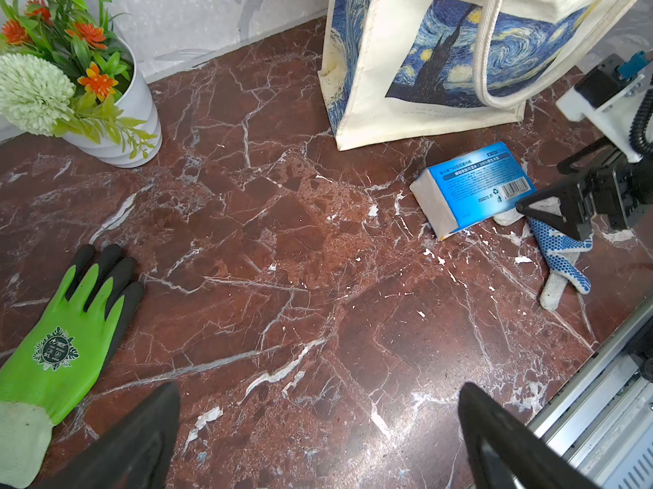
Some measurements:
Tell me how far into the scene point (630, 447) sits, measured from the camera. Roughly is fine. approximately 37 centimetres
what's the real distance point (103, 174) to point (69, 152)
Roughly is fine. approximately 6 centimetres
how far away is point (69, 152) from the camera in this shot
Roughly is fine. approximately 40 centimetres
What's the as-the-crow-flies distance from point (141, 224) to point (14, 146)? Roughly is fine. approximately 22 centimetres
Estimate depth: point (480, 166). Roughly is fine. approximately 38 centimetres
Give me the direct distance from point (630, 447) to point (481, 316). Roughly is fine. approximately 24 centimetres
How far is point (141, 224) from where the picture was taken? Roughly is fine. approximately 38 centimetres
